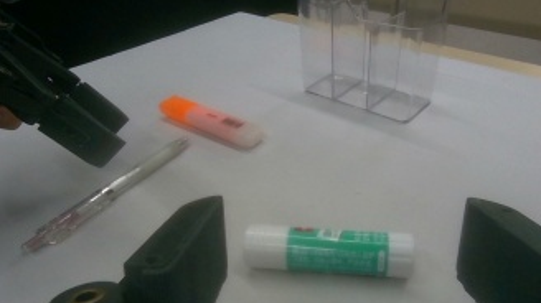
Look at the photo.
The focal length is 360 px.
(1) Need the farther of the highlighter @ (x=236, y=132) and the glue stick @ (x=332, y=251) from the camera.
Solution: the highlighter
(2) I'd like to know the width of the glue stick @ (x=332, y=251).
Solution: 1.0 inches
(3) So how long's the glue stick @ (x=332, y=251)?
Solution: 3.7 inches
